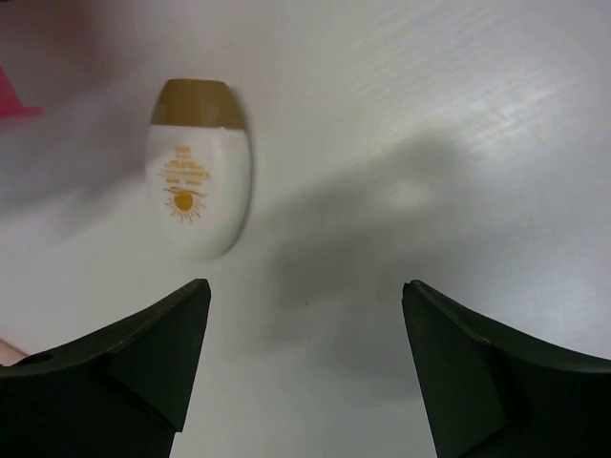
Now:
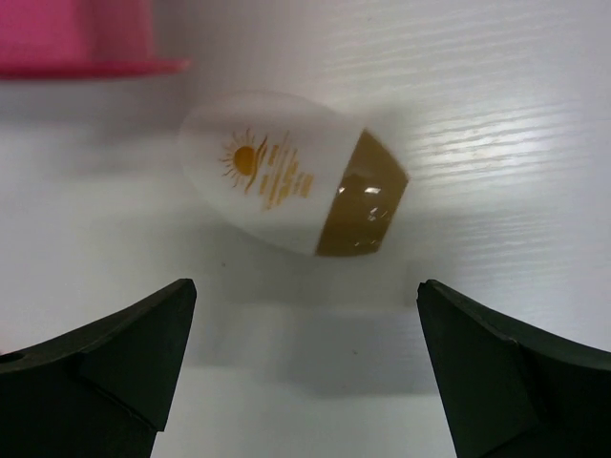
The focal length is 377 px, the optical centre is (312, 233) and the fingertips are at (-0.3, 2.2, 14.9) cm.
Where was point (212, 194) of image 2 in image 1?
[168, 230]
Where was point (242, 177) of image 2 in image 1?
[184, 212]
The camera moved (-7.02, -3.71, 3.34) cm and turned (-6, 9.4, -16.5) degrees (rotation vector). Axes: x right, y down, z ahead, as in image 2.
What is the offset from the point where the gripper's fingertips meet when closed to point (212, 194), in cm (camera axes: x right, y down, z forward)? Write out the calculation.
Match in image 1: (168, 230)
Lens distortion: small
Without the rotation = (168, 230) rotated by (6, -9.4, 16.5) degrees = (104, 135)
Parallax in x = 104 - 212 = -108 px
Pixels from centre = 104 - 312 = -208 px
Depth = (focal length * move right - pixels from centre * move ahead) / parallax = (377 * (-7.02) - (-208) * 3.34) / (-108) = (-2646.54 - (-694.72)) / (-108) = -1951.82 / (-108) = 18.1 cm
Right of the camera = (x - centre x) * depth / focal length = (212 - 312) * 18.1 / 377 = -4.8 cm
Down from the camera = (y - centre y) * depth / focal length = (194 - 233) * 18.1 / 377 = -1.9 cm
From the fingertips = (right, down, depth) - fingertips = (-4.8, -1.9, 18.1) - (-0.3, 2.2, 14.9) = (-4.5, -4.1, 3.2) cm
Between the fingers? no
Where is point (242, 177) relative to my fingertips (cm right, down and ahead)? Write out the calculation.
Match in image 1: (184, 212)
Lens distortion: small
Without the rotation = (184, 212) rotated by (6, -9.4, 16.5) degrees = (127, 121)
Parallax in x = 127 - 242 = -115 px
Pixels from centre = 127 - 312 = -185 px
Depth = (focal length * move right - pixels from centre * move ahead) / parallax = (377 * (-7.02) - (-185) * 3.34) / (-115) = (-2646.54 - (-617.9)) / (-115) = -2028.64 / (-115) = 17.6 cm
Right of the camera = (x - centre x) * depth / focal length = (242 - 312) * 17.6 / 377 = -3.3 cm
Down from the camera = (y - centre y) * depth / focal length = (177 - 233) * 17.6 / 377 = -2.6 cm
From the fingertips = (right, down, depth) - fingertips = (-3.3, -2.6, 17.6) - (-0.3, 2.2, 14.9) = (-3.0, -4.8, 2.7) cm
Between the fingers? no
